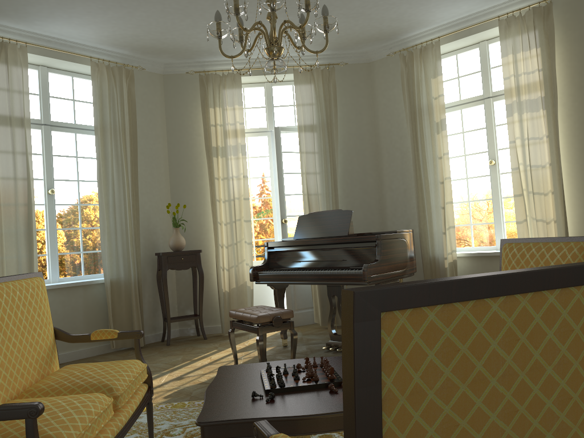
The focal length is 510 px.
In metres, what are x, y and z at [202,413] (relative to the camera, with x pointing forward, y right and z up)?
(2.06, -0.36, -0.79)

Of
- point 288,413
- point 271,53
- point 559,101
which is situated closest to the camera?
point 288,413

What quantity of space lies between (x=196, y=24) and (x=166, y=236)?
105 inches

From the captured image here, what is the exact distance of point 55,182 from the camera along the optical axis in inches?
234

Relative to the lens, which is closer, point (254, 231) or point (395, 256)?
point (395, 256)

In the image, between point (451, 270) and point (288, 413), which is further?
point (451, 270)

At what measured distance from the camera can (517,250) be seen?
2821 mm

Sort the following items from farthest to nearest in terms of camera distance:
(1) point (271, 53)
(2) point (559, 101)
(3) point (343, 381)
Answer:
(2) point (559, 101) → (1) point (271, 53) → (3) point (343, 381)

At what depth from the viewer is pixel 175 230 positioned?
6.34m

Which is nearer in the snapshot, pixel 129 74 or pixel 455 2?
pixel 455 2

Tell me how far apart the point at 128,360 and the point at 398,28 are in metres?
4.99

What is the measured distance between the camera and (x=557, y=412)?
100 centimetres

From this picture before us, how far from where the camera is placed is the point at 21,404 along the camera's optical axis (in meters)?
1.65

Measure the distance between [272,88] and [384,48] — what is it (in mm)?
1615

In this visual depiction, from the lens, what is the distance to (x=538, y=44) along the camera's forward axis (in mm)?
5247

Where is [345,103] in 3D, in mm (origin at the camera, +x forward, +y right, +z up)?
(6856, 731, 1565)

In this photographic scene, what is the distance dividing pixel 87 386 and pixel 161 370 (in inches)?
102

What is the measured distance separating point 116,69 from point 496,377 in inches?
240

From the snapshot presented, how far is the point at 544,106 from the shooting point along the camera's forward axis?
523 cm

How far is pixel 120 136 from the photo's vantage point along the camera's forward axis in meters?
6.03

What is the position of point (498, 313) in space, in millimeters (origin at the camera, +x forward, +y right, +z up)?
(934, 381, -175)

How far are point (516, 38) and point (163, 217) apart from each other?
4665mm

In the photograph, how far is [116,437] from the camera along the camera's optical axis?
2.18 metres
